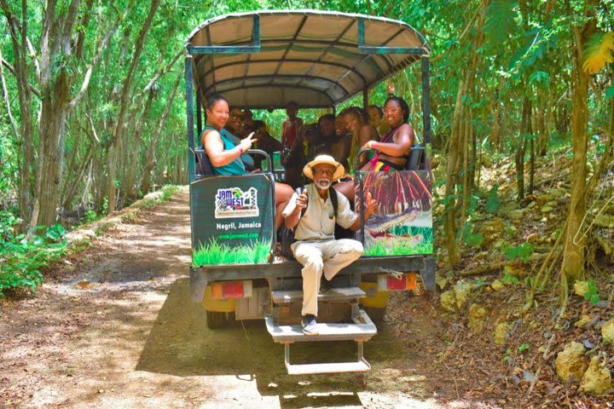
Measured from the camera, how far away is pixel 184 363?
17.6 ft

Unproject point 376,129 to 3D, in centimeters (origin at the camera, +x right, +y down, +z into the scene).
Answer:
(79, -85, 689)

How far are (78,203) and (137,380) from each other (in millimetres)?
21754

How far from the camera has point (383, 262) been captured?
5168 millimetres

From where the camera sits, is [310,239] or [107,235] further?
[107,235]

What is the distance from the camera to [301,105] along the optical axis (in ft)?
31.3

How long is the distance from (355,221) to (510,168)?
5276 millimetres

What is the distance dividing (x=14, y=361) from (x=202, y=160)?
2516mm

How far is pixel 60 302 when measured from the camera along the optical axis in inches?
298

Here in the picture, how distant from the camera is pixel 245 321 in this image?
6539mm

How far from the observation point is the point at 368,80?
777 centimetres

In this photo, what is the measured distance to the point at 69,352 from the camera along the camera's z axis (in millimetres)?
5707

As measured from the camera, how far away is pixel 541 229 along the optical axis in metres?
6.59

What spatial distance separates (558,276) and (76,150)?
784 inches

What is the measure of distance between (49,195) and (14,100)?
15.3 meters

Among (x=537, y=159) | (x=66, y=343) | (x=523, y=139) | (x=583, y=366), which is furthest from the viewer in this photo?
(x=537, y=159)

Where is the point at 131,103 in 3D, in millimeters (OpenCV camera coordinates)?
(-6764, -3900, 23391)

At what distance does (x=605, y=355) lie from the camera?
415 cm

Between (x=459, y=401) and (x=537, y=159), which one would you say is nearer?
(x=459, y=401)

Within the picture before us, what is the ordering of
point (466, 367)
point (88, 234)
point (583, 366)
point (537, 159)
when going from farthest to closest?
point (88, 234), point (537, 159), point (466, 367), point (583, 366)

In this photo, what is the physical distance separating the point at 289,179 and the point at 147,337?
10.3ft

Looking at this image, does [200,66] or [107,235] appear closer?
[200,66]

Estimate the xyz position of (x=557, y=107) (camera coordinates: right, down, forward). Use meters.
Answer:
(3.35, -1.30, 8.12)
